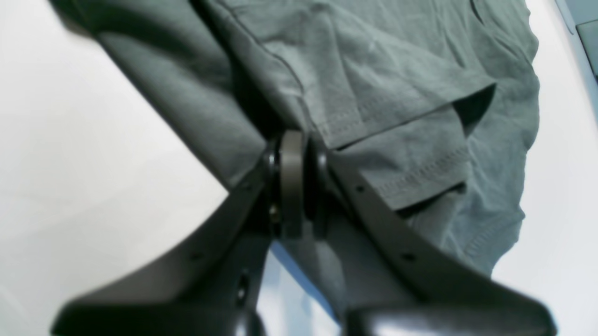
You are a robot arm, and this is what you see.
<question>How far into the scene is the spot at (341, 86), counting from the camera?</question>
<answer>12.4 cm.</answer>
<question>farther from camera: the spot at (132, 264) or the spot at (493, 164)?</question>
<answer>The spot at (493, 164).</answer>
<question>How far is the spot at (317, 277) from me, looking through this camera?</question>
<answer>13.1 cm.</answer>
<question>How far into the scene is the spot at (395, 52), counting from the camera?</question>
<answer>13.2 cm.</answer>
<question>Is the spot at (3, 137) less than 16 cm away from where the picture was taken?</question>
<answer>Yes.</answer>
